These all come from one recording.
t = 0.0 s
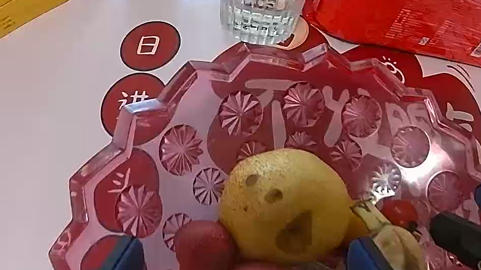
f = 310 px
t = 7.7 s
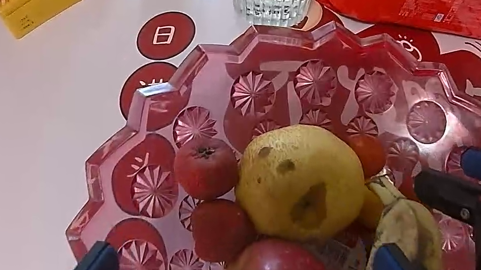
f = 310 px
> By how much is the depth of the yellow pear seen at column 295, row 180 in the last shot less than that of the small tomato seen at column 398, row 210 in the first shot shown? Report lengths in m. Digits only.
0.036
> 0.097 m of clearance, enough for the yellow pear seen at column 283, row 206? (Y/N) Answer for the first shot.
Y
